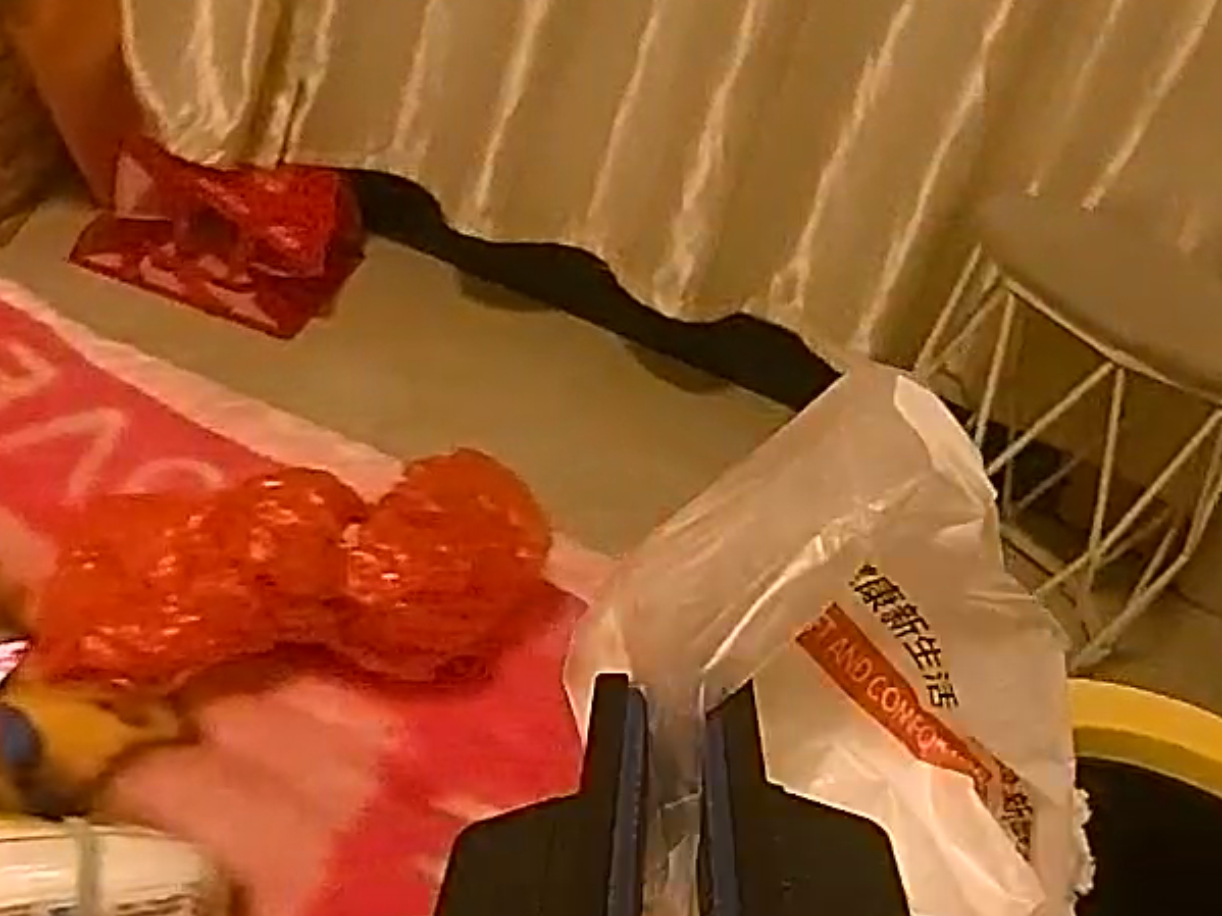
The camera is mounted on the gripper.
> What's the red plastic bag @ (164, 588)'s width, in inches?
About 2.0 inches across.
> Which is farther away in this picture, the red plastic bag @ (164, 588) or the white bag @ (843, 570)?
It would be the red plastic bag.
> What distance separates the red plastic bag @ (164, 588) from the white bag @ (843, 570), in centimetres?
Looks like 25.3 centimetres.
